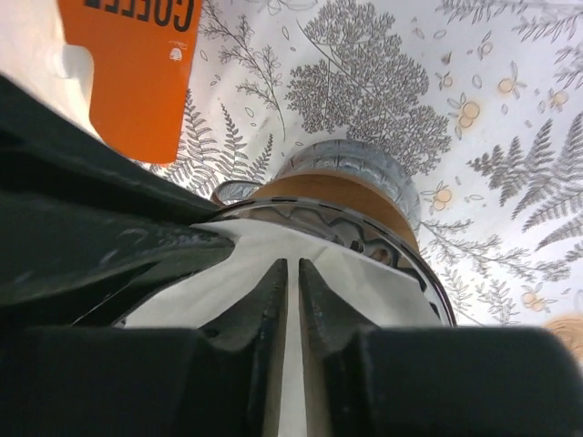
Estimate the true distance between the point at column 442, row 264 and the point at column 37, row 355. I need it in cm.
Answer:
28.0 centimetres
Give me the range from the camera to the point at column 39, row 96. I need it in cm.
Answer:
19.9 centimetres
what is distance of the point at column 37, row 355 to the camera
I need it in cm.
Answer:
3.2 centimetres
